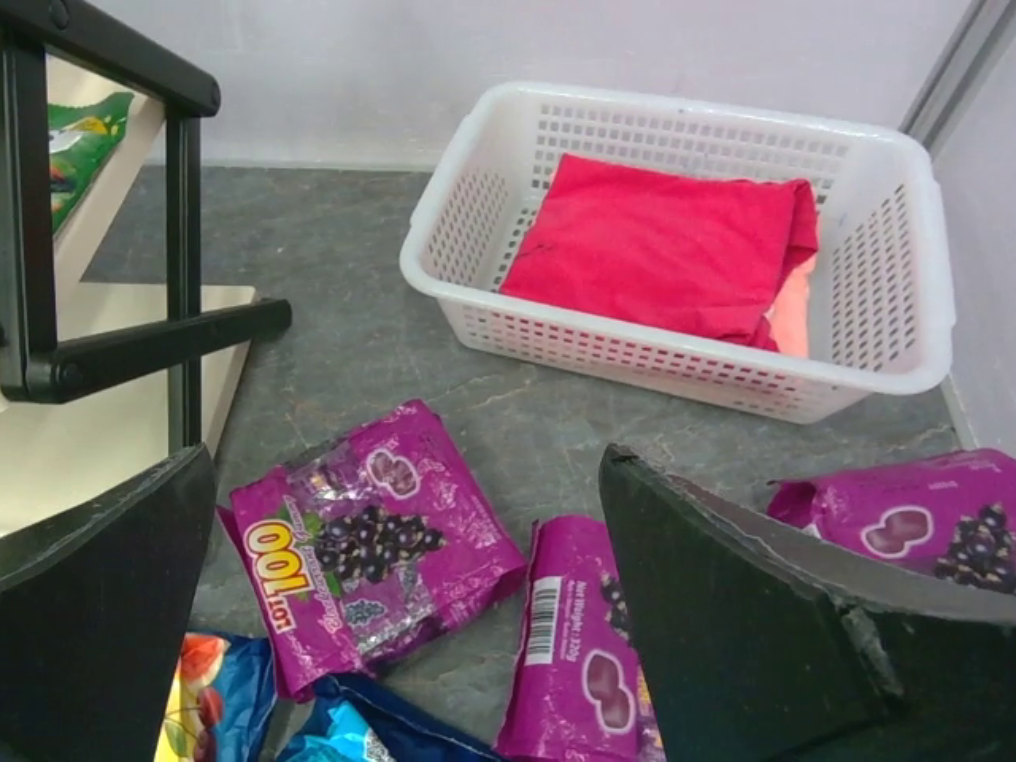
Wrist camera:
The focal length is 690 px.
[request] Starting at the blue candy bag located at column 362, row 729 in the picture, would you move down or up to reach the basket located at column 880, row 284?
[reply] up
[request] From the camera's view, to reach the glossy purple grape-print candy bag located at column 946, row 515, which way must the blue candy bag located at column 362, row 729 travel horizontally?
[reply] right
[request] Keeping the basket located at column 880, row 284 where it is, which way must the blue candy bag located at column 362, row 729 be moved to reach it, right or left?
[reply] right
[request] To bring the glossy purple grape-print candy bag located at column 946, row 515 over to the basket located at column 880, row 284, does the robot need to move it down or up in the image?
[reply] up
